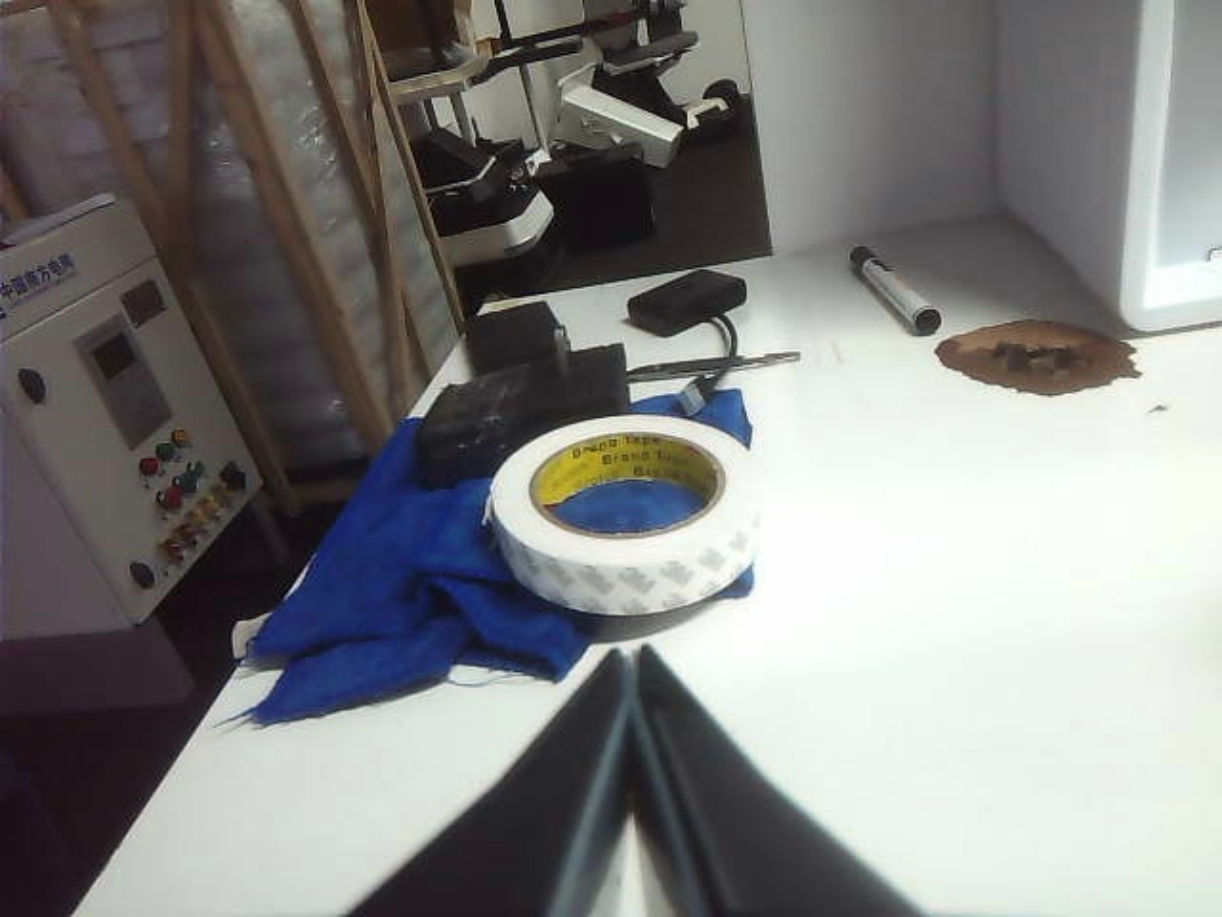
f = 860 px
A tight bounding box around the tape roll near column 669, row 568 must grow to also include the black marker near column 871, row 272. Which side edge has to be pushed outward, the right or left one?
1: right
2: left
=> 1
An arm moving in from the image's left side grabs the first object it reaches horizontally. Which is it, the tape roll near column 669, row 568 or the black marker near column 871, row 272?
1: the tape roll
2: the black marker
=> 1
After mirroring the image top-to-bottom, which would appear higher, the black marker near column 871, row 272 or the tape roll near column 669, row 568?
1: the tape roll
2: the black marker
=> 1
